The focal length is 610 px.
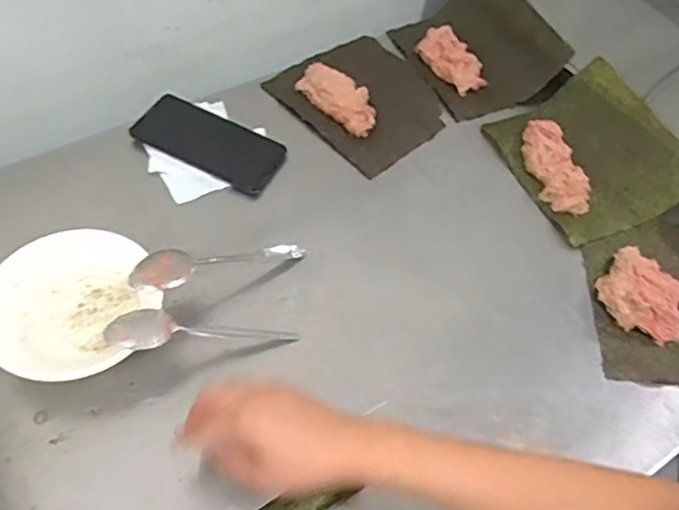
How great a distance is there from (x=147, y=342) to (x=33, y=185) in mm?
262

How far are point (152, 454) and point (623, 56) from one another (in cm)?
115.6

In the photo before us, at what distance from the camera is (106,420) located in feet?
1.677

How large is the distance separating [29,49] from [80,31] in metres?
0.060

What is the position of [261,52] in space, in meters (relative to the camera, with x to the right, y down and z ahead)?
(-0.097, -0.253, 0.759)

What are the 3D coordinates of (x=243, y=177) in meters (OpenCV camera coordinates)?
(-0.105, -0.086, 0.669)

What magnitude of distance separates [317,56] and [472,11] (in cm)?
23.2

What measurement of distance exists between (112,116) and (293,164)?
23.7 cm

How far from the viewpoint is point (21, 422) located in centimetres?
50.3

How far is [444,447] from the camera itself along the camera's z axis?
388 mm

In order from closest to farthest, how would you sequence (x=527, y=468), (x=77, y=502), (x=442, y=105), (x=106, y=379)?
(x=527, y=468) < (x=77, y=502) < (x=106, y=379) < (x=442, y=105)

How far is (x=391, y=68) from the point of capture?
2.582 ft

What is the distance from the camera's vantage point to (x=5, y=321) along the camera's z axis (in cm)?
52.1

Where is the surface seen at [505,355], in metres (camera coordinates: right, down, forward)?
(0.160, 0.096, 0.583)

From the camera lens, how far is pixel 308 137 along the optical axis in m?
0.710

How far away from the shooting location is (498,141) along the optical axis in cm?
72.9

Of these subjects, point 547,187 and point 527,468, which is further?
point 547,187

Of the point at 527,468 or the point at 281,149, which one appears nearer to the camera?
the point at 527,468

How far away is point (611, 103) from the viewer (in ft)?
2.369

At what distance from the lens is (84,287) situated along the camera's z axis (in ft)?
1.831

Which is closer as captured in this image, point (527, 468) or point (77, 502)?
point (527, 468)

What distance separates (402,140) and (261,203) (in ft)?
0.624

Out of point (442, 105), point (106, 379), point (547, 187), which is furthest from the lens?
point (442, 105)
